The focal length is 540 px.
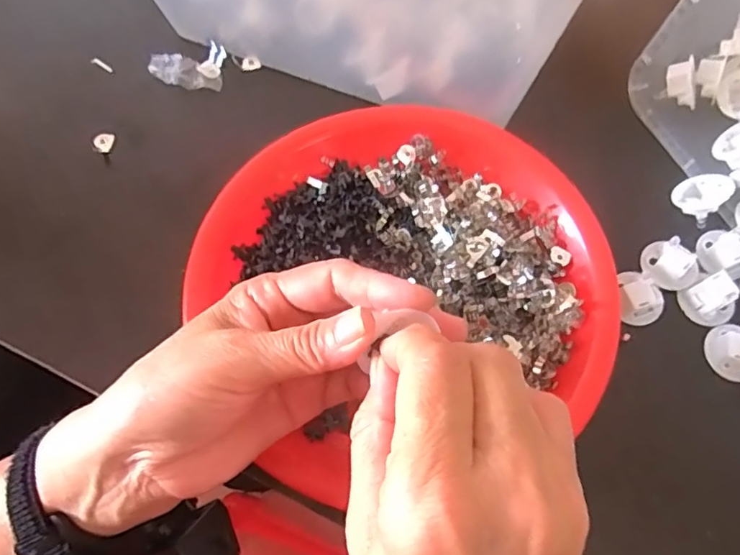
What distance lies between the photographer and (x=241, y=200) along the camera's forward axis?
0.327 meters

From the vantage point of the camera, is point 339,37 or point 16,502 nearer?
point 16,502

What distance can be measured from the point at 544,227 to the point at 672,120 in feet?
0.421

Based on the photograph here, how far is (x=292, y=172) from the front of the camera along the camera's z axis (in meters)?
0.338

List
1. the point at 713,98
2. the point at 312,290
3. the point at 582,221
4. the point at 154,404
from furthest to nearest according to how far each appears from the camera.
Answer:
1. the point at 713,98
2. the point at 582,221
3. the point at 312,290
4. the point at 154,404

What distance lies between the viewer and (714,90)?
0.348 metres

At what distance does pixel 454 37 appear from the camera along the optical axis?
0.373 metres

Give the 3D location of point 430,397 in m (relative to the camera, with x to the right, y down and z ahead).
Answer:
(0.017, 0.033, 0.146)

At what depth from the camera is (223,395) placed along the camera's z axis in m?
0.199

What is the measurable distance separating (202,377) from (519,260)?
186 mm

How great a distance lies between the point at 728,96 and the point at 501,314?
0.707ft

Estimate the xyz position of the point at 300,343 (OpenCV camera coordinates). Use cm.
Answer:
(-2.6, 2.4, 20.1)

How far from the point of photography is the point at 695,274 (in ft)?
1.030

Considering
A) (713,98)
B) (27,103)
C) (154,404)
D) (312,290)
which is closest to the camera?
(154,404)

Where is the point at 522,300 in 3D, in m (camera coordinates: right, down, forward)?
(0.084, 0.013, 0.295)

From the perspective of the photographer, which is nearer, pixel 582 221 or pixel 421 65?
pixel 582 221

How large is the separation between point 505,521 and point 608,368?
0.580 ft

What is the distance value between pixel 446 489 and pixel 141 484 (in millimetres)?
141

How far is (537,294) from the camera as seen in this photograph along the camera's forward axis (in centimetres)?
29.6

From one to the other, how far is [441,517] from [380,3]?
348 millimetres

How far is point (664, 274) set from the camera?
1.038 feet

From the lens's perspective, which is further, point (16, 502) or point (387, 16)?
point (387, 16)

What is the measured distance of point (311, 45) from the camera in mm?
385
